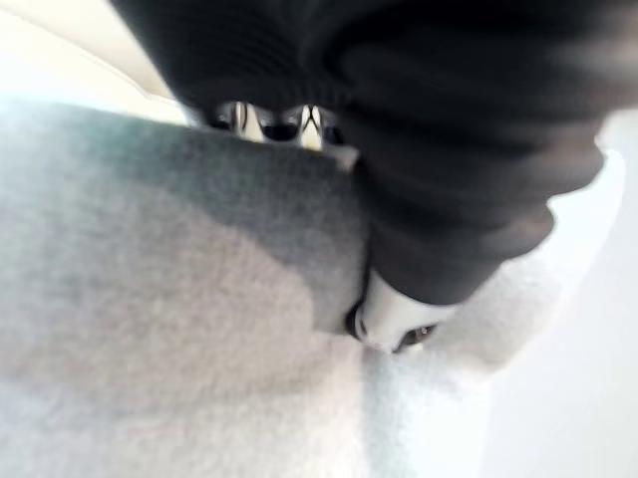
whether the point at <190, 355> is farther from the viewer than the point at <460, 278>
Yes

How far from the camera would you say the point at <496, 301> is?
10.9 cm

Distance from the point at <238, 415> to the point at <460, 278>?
8.1 cm

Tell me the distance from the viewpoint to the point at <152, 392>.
9.2 cm

